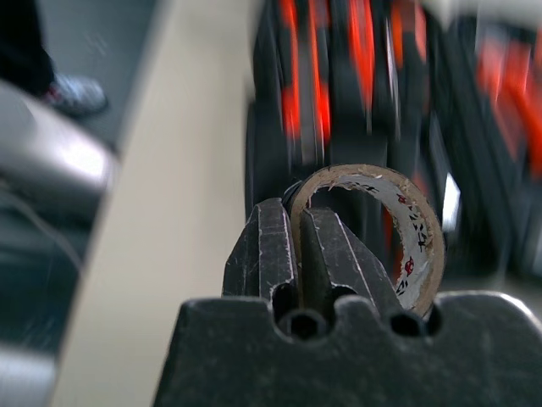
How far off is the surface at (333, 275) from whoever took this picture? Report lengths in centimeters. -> Approx. 6.5 centimeters.
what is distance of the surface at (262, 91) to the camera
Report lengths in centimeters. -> Approx. 22.0 centimeters.
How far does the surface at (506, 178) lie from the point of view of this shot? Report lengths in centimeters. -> Approx. 21.3 centimeters.
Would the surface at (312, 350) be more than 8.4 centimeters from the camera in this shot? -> No.
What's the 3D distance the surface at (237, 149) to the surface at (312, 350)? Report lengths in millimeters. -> Approx. 170 millimeters.
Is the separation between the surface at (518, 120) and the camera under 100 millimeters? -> No.
